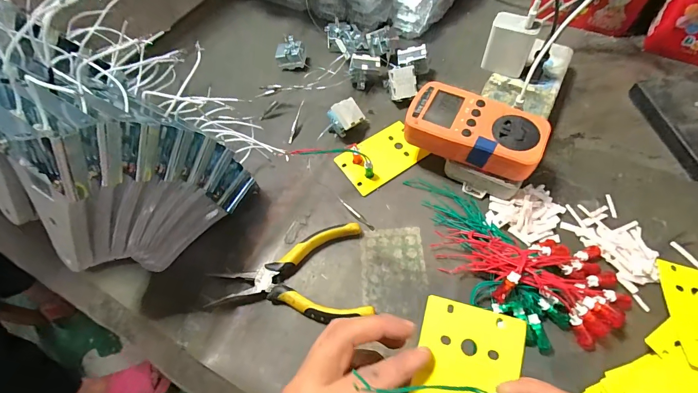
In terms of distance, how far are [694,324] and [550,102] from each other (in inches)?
9.38

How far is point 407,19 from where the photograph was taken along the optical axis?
47.6cm

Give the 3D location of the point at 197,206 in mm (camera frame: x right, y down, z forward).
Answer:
(-144, 10, 327)

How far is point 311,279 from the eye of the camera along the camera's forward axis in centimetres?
32.7

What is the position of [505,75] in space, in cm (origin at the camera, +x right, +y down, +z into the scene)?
(18.2, -14.1, 40.0)

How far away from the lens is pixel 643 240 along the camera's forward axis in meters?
0.323

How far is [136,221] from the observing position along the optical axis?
0.283 metres

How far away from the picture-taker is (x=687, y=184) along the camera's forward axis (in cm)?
36.1

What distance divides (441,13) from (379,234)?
348mm

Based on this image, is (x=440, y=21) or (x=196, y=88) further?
(x=440, y=21)

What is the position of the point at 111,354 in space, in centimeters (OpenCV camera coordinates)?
(-72.7, 48.2, 105.3)

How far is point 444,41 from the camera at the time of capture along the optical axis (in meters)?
0.485

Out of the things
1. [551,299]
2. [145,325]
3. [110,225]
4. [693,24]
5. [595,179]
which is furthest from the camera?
[693,24]

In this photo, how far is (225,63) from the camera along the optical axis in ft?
1.580

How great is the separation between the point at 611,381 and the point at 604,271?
94 mm

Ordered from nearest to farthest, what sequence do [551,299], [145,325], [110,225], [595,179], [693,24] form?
1. [110,225]
2. [551,299]
3. [145,325]
4. [595,179]
5. [693,24]

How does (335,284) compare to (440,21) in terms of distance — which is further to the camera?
(440,21)

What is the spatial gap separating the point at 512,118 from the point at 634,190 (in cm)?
15.8

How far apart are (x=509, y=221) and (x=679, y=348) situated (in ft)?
0.508

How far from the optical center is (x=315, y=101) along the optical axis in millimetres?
443

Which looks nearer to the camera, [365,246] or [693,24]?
[365,246]

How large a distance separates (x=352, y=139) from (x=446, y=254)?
0.171m

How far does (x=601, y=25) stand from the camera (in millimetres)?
467
